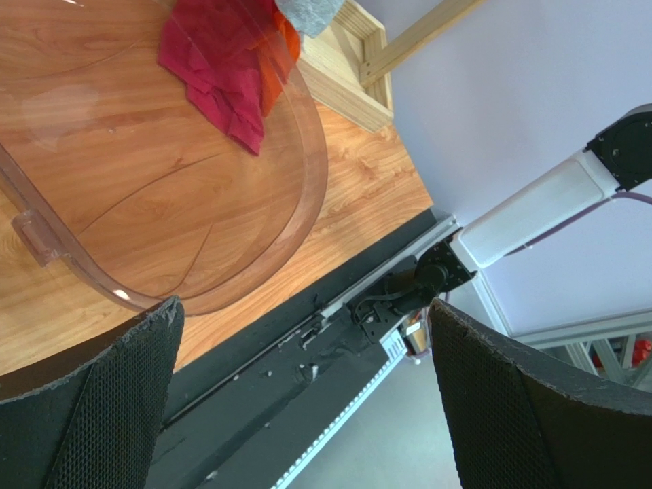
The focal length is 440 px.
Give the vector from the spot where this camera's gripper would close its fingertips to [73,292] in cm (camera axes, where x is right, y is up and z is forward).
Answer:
(-22.1, -2.3, 23.7)

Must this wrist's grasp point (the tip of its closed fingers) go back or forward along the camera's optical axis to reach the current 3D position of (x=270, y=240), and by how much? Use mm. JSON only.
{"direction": "forward", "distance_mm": 308}

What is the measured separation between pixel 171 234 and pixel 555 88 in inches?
25.48

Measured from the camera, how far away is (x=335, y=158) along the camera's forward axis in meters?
0.719

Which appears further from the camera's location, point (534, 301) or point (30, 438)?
point (534, 301)

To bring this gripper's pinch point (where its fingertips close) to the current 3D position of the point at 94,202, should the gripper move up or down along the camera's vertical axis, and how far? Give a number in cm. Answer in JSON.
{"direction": "up", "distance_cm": 6.2}

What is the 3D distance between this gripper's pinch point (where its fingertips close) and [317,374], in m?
0.421

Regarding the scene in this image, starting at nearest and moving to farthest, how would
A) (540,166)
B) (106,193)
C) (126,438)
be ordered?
(126,438)
(106,193)
(540,166)

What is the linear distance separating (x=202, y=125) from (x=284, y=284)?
22.4 cm

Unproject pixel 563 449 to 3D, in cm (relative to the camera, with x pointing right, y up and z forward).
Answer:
(3.8, -3.3, 7.2)

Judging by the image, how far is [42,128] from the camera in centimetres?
41.0

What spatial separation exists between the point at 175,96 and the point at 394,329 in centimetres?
44.8

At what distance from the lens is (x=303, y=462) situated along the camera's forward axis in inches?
19.22

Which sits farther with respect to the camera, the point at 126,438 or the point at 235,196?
the point at 235,196

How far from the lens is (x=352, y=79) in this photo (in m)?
0.822

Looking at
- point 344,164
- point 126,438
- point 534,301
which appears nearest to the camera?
point 126,438

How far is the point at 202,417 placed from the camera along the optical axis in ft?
1.410

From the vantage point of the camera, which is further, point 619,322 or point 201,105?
point 619,322

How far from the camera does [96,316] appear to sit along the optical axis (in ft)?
1.290

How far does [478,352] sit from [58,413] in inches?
3.49

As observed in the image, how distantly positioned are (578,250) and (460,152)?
0.912 ft

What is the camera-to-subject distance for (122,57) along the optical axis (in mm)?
497

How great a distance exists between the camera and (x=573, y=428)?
0.227 ft

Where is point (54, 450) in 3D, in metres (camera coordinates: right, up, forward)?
(-0.046, -0.035, 0.071)

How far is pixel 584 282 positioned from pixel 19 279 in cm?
86.0

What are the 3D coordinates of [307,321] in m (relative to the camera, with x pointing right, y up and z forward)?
(-0.025, -0.100, 0.573)

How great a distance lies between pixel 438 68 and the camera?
0.832 m
